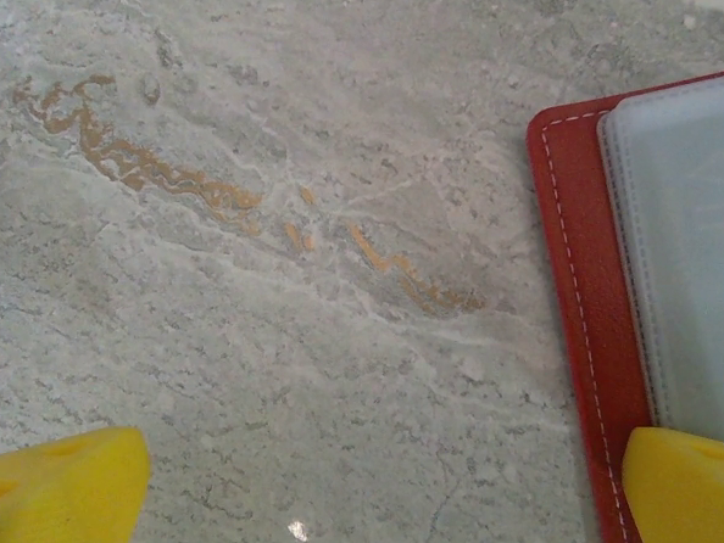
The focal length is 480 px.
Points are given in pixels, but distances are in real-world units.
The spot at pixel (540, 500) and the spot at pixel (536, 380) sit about 2.5 cm from each other.
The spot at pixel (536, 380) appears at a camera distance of 9.8 cm.
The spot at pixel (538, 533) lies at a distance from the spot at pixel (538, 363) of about 3.5 cm.
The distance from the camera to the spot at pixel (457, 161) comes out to 10.3 cm.
